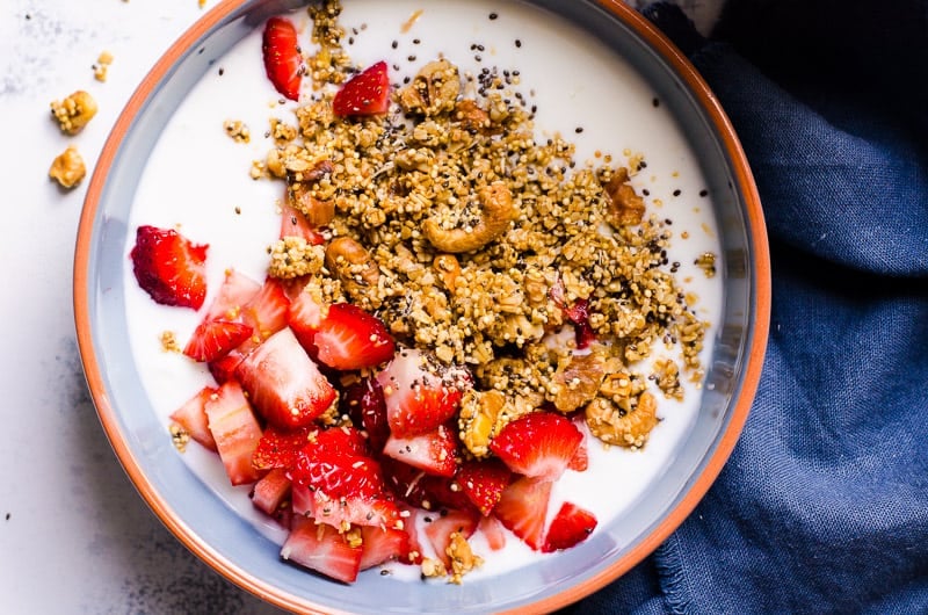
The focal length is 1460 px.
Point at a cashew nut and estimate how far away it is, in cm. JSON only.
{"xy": [480, 230], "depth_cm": 35.6}
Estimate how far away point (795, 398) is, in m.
0.396
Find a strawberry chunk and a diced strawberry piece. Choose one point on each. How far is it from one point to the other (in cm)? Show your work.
Strawberry chunk: pixel (284, 382), depth ≈ 35.4 cm
Diced strawberry piece: pixel (233, 432), depth ≈ 36.0 cm
Gap in the image plane ≈ 1.8 cm
Depth gap = 36.0 − 35.4 = 0.6 cm
Straight-line distance = √(gap in the image plane² + depth gap²) = √(1.8² + 0.6²) = 1.9 cm
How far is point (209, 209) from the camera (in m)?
0.361
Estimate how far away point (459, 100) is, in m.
0.367
